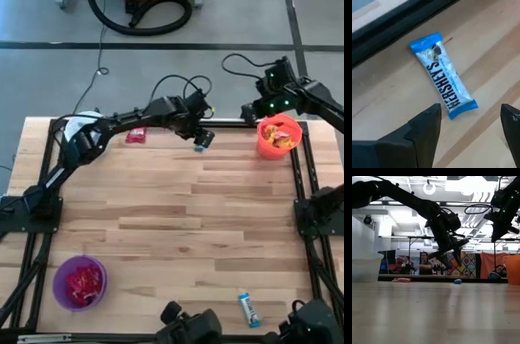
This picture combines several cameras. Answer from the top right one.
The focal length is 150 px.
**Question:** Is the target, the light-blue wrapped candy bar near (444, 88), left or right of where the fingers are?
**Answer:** left

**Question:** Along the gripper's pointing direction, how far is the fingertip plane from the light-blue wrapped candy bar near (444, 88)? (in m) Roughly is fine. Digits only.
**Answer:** 0.05

